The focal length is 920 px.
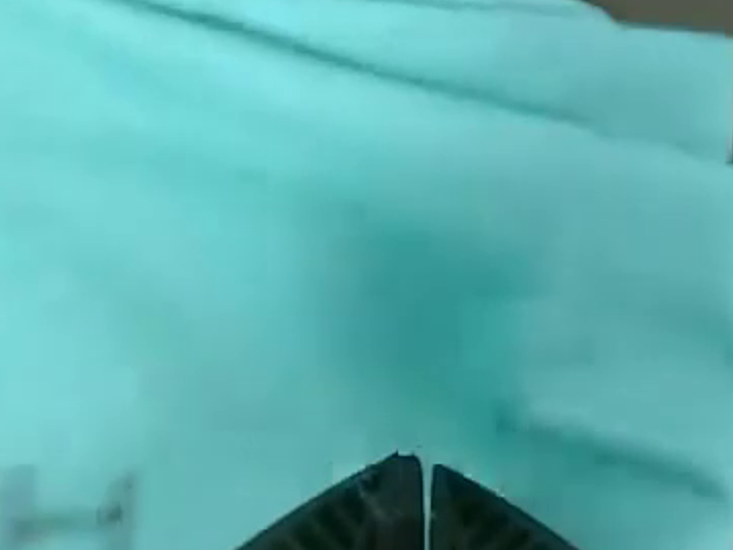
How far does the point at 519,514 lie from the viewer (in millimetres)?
115

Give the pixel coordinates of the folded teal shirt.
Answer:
(221,252)

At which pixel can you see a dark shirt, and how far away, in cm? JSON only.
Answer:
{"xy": [668, 9], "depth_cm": 14.7}

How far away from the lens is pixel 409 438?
0.130 meters

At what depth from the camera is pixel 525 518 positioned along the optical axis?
11.4 centimetres

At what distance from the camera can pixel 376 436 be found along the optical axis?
13.1 centimetres

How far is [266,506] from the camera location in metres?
0.134

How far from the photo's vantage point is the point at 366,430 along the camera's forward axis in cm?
13.2

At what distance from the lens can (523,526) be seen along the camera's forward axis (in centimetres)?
11.2
